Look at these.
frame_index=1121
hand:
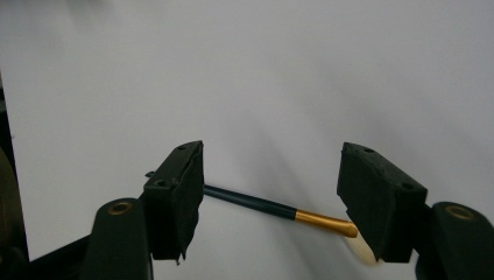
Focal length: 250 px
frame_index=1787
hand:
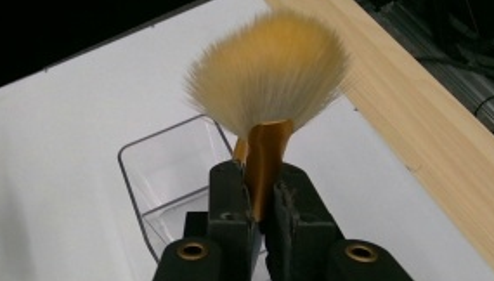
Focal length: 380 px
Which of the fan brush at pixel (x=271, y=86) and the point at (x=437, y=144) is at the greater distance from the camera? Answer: point at (x=437, y=144)
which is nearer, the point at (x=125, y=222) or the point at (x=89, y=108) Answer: point at (x=125, y=222)
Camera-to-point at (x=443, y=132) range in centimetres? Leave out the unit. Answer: 37.3
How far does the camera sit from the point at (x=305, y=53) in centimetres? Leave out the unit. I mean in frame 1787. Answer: 8.6
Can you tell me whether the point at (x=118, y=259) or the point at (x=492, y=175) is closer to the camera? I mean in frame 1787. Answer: point at (x=118, y=259)
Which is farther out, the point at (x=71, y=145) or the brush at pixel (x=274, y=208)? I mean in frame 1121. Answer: point at (x=71, y=145)
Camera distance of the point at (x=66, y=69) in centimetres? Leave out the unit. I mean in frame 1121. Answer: 25.2
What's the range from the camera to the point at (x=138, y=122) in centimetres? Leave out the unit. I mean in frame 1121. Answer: 20.9
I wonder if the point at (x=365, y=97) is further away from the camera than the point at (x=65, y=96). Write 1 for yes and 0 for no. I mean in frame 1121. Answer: 0
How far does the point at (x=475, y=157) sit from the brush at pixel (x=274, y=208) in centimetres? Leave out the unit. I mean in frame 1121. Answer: 12.4
